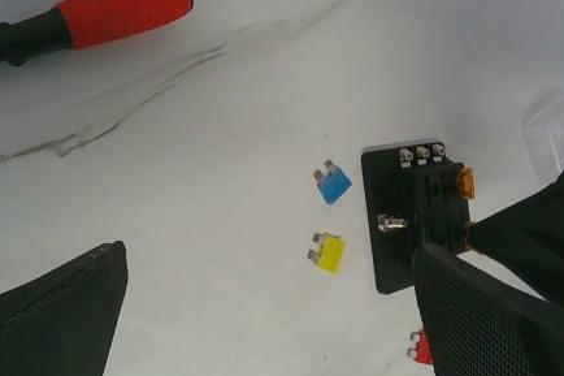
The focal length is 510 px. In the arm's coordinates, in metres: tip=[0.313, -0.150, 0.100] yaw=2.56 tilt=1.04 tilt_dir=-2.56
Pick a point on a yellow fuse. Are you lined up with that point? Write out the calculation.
Yellow fuse: at (328, 254)
Spot straight below the gripper: (141, 235)
Error right in the image: about 0.104 m
Error up in the image: about -0.014 m
Image right, in the arm's axes = (cos(yaw), sin(yaw)) = (cos(2.56), sin(2.56)) = (-0.836, 0.549)
Image up, in the arm's axes = (-sin(yaw), cos(yaw)) = (-0.549, -0.836)
Move = error right * image right + error up * image up = 0.104 * (-0.836, 0.549) + (-0.014) * (-0.549, -0.836) = (-0.079, 0.069) m
Target = tip + move = (0.313, -0.150) + (-0.079, 0.069) = (0.234, -0.081) m
Distance to move = sqrt((-0.079)^2 + 0.069^2) = 0.105 m
Lined up (within 0.02 m)? 0.105 >= 0.02, so no
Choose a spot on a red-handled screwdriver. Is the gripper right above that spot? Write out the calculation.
Red-handled screwdriver: at (134, 4)
Spot straight below the gripper: (141, 235)
Error right in the image: about -0.011 m
Error up in the image: about 0.095 m
Image right, in the arm's axes = (cos(yaw), sin(yaw)) = (cos(2.56), sin(2.56)) = (-0.836, 0.549)
Image up, in the arm's axes = (-sin(yaw), cos(yaw)) = (-0.549, -0.836)
Move = error right * image right + error up * image up = -0.011 * (-0.836, 0.549) + 0.095 * (-0.549, -0.836) = (-0.043, -0.085) m
Target = tip + move = (0.313, -0.150) + (-0.043, -0.085) = (0.270, -0.235) m
Distance to move = sqrt((-0.043)^2 + (-0.085)^2) = 0.095 m
Lined up (within 0.02 m)? 0.095 >= 0.02, so no
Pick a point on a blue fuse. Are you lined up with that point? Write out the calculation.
Blue fuse: at (334, 182)
Spot straight below the gripper: (141, 235)
Error right in the image: about 0.109 m
Error up in the image: about 0.025 m
Image right, in the arm's axes = (cos(yaw), sin(yaw)) = (cos(2.56), sin(2.56)) = (-0.836, 0.549)
Image up, in the arm's axes = (-sin(yaw), cos(yaw)) = (-0.549, -0.836)
Move = error right * image right + error up * image up = 0.109 * (-0.836, 0.549) + 0.025 * (-0.549, -0.836) = (-0.105, 0.039) m
Target = tip + move = (0.313, -0.150) + (-0.105, 0.039) = (0.208, -0.111) m
Distance to move = sqrt((-0.105)^2 + 0.039^2) = 0.112 m
Lined up (within 0.02 m)? 0.112 >= 0.02, so no
